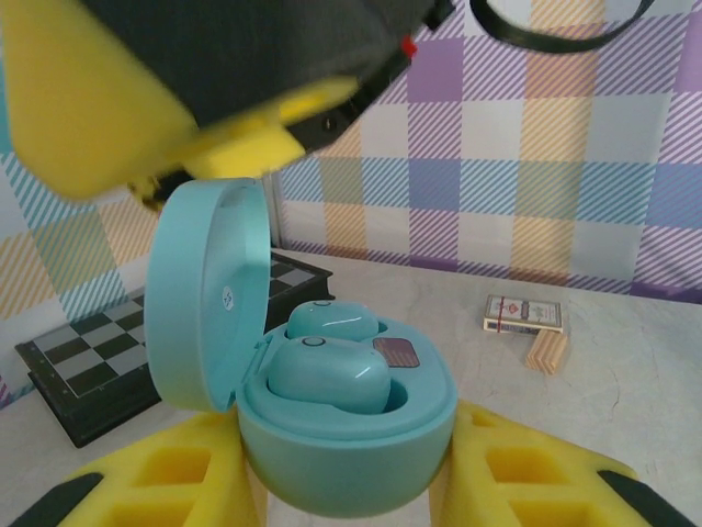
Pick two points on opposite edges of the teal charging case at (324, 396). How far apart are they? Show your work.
Actual span ~ 5.4 cm
Endpoints: (154, 238), (424, 489)
Span in the image = sqrt((424 - 154)**2 + (489 - 238)**2) = 369 px
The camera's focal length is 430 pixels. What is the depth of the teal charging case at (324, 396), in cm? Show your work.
Depth = focal length * actual span / span in the image = 430 * 5.4 / 369 = 6.3 cm
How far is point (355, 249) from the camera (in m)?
0.852
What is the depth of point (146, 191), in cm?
14.5
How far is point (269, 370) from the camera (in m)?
0.072
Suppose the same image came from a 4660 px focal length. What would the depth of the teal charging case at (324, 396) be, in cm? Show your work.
Depth = focal length * actual span / span in the image = 4660 * 5.4 / 369 = 68.2 cm
